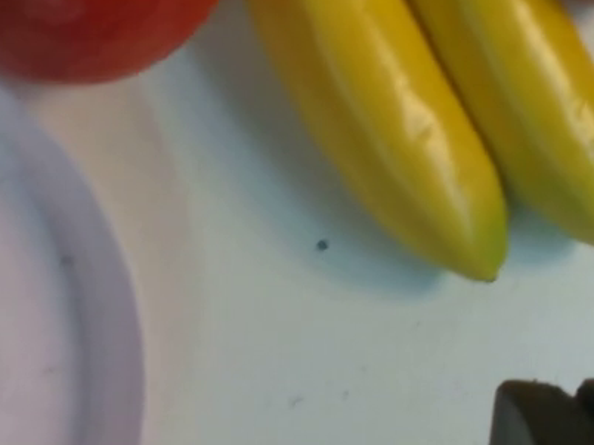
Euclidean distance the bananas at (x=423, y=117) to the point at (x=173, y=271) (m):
0.083
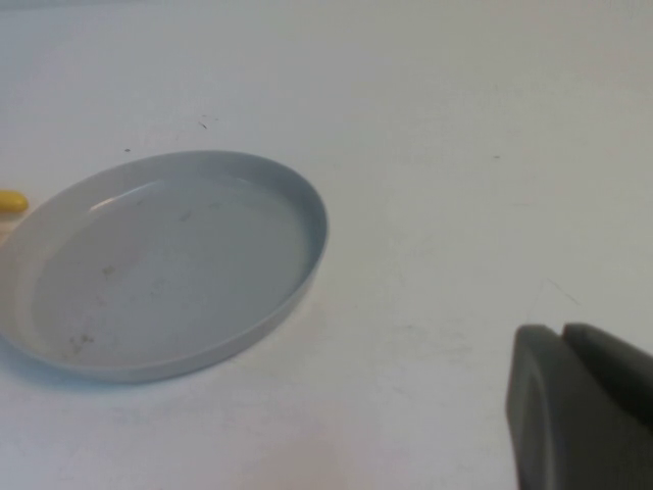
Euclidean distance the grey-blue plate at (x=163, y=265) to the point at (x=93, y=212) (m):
0.075
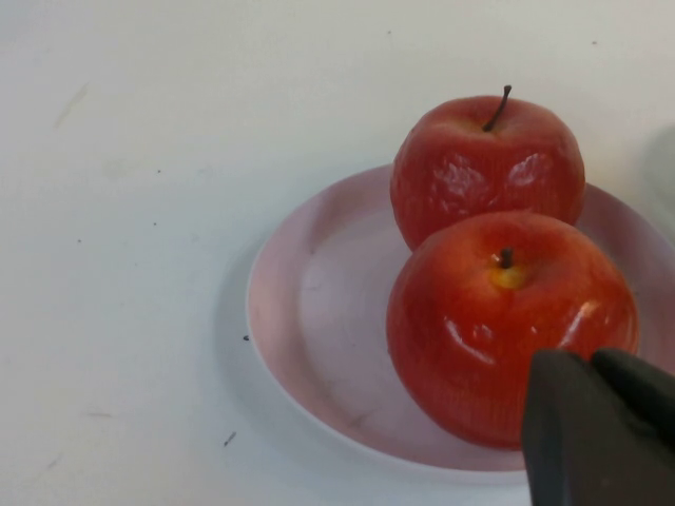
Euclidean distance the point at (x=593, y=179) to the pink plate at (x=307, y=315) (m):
0.179
